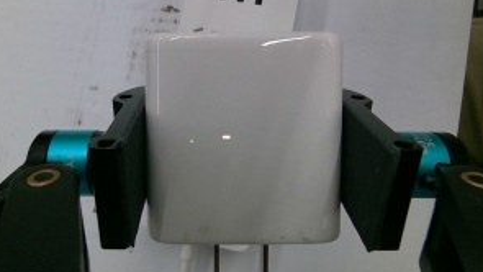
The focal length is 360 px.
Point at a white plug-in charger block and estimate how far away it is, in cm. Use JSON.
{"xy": [243, 89], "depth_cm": 7.3}
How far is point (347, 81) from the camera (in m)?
0.278
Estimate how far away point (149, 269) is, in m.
0.276
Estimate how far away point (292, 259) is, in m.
0.262
